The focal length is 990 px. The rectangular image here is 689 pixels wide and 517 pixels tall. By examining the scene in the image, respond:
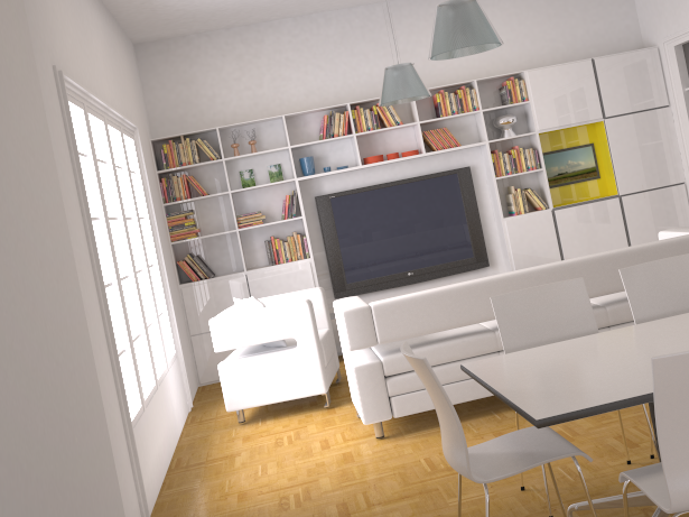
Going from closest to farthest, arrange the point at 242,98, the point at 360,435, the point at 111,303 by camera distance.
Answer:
1. the point at 111,303
2. the point at 360,435
3. the point at 242,98

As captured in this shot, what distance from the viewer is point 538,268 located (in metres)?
6.33

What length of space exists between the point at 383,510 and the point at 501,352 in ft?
5.68

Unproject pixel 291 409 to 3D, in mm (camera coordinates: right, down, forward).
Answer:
(-405, 1173, 7883)

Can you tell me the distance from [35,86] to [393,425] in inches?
144

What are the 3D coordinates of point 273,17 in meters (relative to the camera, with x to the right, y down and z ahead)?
(-0.72, -2.47, 10.09)

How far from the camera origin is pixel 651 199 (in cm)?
1028

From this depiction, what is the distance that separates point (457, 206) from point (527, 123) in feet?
3.86

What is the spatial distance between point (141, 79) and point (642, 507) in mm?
7409

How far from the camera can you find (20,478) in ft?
8.88

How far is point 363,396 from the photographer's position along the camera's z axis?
6.26m

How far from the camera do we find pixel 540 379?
3723 mm

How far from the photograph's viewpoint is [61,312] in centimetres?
356

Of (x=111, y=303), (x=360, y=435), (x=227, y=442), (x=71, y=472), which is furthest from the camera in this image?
(x=227, y=442)

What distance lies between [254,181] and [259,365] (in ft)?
10.1

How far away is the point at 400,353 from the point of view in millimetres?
6286

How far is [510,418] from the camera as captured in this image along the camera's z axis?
243 inches

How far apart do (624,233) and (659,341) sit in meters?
6.56

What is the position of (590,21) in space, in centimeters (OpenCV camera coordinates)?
(268, -257, 1054)

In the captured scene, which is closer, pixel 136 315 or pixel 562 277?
pixel 562 277

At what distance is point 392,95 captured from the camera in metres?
8.21

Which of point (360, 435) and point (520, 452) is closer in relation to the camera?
point (520, 452)
